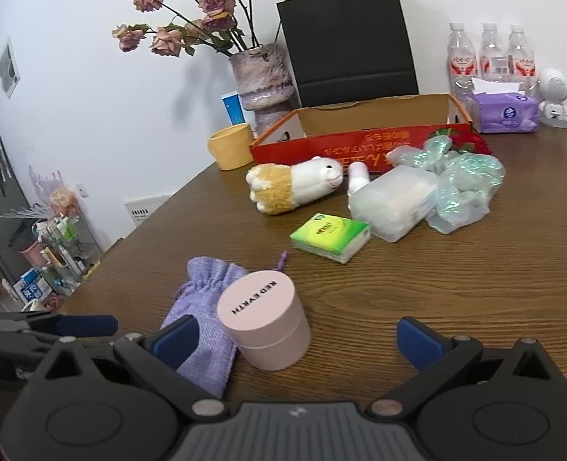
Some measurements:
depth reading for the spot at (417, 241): 0.274 meters
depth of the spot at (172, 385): 0.061 meters
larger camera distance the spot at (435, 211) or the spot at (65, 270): the spot at (65, 270)
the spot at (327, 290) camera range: 0.258 meters
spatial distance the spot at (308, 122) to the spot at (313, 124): 0.011 meters
